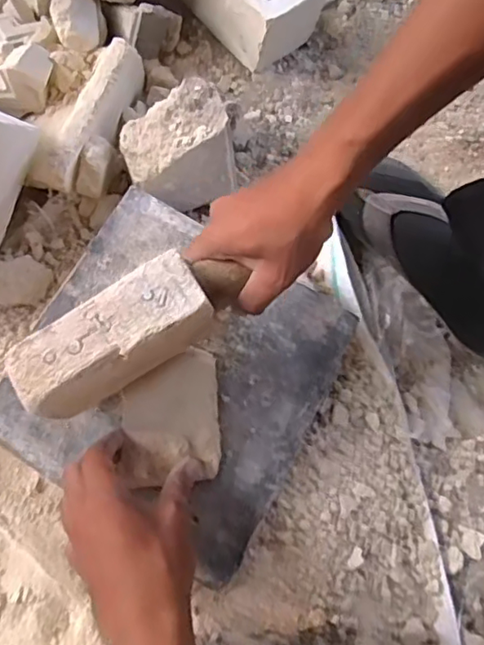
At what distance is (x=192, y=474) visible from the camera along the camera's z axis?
488 mm

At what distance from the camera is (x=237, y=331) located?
1.755 ft

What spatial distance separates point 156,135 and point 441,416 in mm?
391

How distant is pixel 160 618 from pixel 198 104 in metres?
0.413

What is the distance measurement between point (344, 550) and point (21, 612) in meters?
0.251

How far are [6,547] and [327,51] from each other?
60.9 centimetres

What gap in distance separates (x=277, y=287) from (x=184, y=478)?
0.164 m

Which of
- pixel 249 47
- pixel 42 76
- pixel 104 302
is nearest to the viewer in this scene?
pixel 104 302

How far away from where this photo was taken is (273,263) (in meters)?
0.419

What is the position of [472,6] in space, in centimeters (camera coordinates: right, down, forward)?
(13.3, -18.1, 29.9)

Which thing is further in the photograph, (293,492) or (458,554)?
(458,554)

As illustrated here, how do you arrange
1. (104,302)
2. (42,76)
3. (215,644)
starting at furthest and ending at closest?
1. (42,76)
2. (215,644)
3. (104,302)

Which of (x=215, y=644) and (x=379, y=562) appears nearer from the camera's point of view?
(x=215, y=644)

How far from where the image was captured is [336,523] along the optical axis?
1.783 feet

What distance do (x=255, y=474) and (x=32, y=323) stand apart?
9.44 inches

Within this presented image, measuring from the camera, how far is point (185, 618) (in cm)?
39.6

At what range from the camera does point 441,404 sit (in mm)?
604

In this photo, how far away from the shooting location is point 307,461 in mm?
550

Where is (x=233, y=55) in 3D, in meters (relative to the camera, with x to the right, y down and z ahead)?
(-0.011, -0.332, 0.665)

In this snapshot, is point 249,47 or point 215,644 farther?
point 249,47

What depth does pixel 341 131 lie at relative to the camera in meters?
0.359

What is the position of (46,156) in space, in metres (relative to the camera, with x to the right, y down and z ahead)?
(-0.186, -0.160, 0.531)

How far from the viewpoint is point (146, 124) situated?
555 mm
